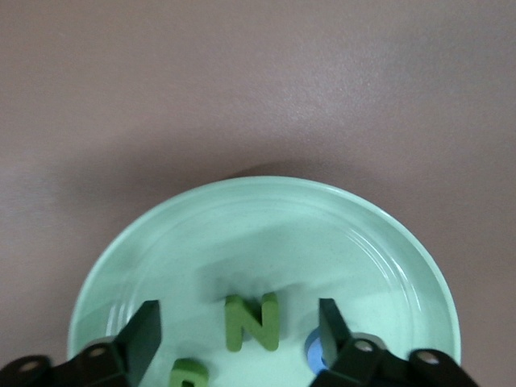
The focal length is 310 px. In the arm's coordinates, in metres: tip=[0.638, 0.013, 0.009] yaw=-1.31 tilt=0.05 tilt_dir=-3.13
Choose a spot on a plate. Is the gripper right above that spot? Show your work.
Plate: pixel (266, 226)
Where the gripper would land: (239, 303)
Error right in the picture ~ 0.014 m
Error up in the picture ~ 0.042 m
Picture right, in the arm's axes = (cos(yaw), sin(yaw)) = (cos(-1.31), sin(-1.31)) = (0.258, -0.966)
Picture up, in the arm's axes = (-sin(yaw), cos(yaw)) = (0.966, 0.258)
Move = error right * picture right + error up * picture up = 0.014 * (0.258, -0.966) + 0.042 * (0.966, 0.258) = (0.044, -0.003) m
New position = tip + move = (0.638, 0.013) + (0.044, -0.003) = (0.682, 0.010) m
Length of the move = sqrt(0.044**2 + (-0.003)**2) = 0.044 m
Lined up (within 0.02 m)? 0.044 >= 0.02, so no
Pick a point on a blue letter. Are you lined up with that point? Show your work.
Blue letter: pixel (314, 351)
Where the gripper would land: (239, 303)
Error right in the picture ~ 0.041 m
Error up in the picture ~ -0.032 m
Picture right, in the arm's axes = (cos(yaw), sin(yaw)) = (cos(-1.31), sin(-1.31)) = (0.258, -0.966)
Picture up, in the arm's axes = (-sin(yaw), cos(yaw)) = (0.966, 0.258)
Move = error right * picture right + error up * picture up = 0.041 * (0.258, -0.966) + (-0.032) * (0.966, 0.258) = (-0.020, -0.048) m
New position = tip + move = (0.638, 0.013) + (-0.020, -0.048) = (0.618, -0.035) m
Length of the move = sqrt((-0.020)**2 + (-0.048)**2) = 0.052 m
Lined up (within 0.02 m)? 0.052 >= 0.02, so no
